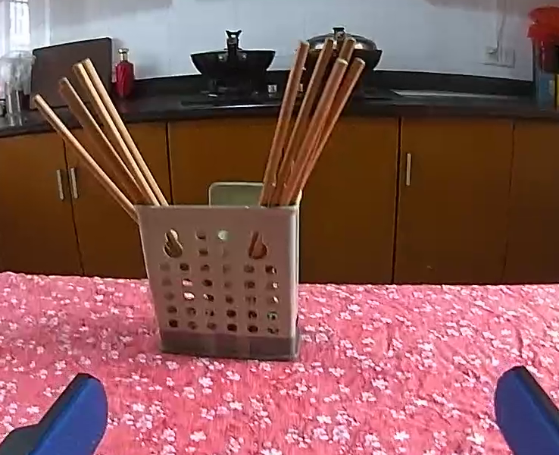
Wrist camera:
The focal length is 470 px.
### From this vantage point, how far off is point (493, 154)?
1. 0.5 meters
2. 1.5 meters
3. 0.8 meters
2

### How far away does point (159, 61) sit from the point where this was shot?
1. 1.9 meters
2. 0.2 meters
3. 0.9 meters
4. 0.5 meters
1

### What's the range from the camera to point (91, 68)?
1. 0.3 meters
2. 0.2 meters
1

### Need depth of point (416, 139) from the camera.
1. 2.8 meters
2. 1.4 meters
2

### So how far away from us is point (535, 132) in this picture?
1. 1.4 meters
2. 1.0 meters
1

### Measure how far point (91, 68) and point (328, 324) are from each other.
1. 0.3 meters
2. 0.6 meters
3. 1.3 meters
4. 2.7 meters
1

### What's the camera depth reading for point (328, 324)?
1. 0.5 meters
2. 0.8 meters
1

